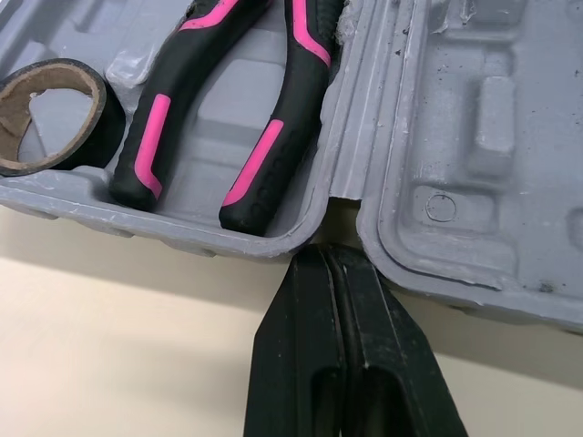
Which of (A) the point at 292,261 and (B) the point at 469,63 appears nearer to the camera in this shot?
(A) the point at 292,261

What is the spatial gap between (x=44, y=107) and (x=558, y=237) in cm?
15.8

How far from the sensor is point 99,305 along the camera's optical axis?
10.2 centimetres

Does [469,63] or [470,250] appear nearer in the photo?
[470,250]

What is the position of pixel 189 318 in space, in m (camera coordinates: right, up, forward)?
(-0.028, -0.027, 0.098)

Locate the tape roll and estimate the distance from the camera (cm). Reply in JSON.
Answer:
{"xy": [101, 123], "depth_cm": 10.4}

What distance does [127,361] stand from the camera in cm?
9.6

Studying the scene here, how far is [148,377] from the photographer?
3.69 inches

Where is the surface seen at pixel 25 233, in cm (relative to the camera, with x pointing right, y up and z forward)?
(-8.4, -0.4, 11.1)

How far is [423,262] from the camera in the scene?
3.05 inches

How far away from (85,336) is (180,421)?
0.036 metres

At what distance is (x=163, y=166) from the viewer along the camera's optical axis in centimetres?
10.1

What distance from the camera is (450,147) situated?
10.1cm

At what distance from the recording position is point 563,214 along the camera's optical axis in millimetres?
94

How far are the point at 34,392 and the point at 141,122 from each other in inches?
3.08

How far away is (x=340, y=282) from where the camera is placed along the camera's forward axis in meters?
0.076
